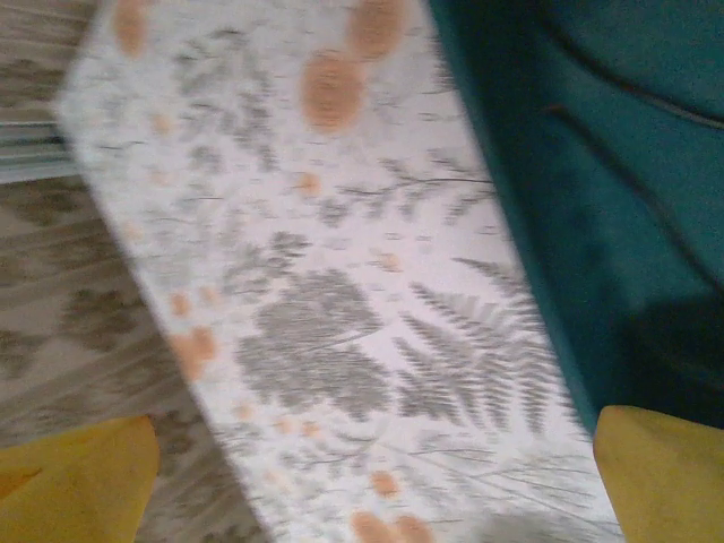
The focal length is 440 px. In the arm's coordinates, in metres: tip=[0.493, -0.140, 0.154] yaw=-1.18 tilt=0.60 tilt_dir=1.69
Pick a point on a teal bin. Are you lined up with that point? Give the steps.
Teal bin: at (635, 321)
Going straight down, the gripper lands at: (533, 273)
Gap right in the image: about 0.043 m
Gap up in the image: about -0.012 m
Image right, in the arm's axes = (cos(yaw), sin(yaw)) = (cos(-1.18), sin(-1.18)) = (0.381, -0.925)
Image up, in the arm's axes = (-sin(yaw), cos(yaw)) = (0.925, 0.381)
Move = gap right * image right + gap up * image up = 0.043 * (0.381, -0.925) + (-0.012) * (0.925, 0.381) = (0.005, -0.044) m
Target = tip + move = (0.493, -0.140) + (0.005, -0.044) = (0.498, -0.184) m
Distance to move = sqrt(0.005^2 + (-0.044)^2) = 0.044 m
Lined up (within 0.02 m)? 0.044 >= 0.02, so no
